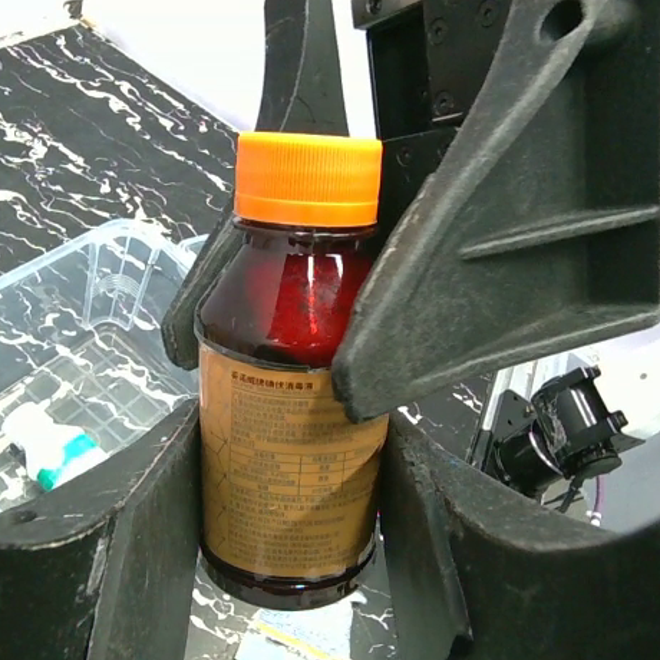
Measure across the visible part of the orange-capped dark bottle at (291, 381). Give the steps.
True size ≈ 9.4 cm
Opposite edges: (286, 134), (296, 609)
Size in the image = √((296 - 286)² + (609 - 134)²) = 475 px
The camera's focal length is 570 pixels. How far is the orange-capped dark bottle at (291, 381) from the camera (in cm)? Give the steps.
Depth = focal length × true size / size in the image = 570 × 9.4 / 475 = 11.3 cm
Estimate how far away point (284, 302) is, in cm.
10.3
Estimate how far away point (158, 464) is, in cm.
10.0
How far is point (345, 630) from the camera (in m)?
0.412
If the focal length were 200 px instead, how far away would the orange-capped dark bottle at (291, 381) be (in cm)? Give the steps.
Depth = focal length × true size / size in the image = 200 × 9.4 / 475 = 4.0 cm
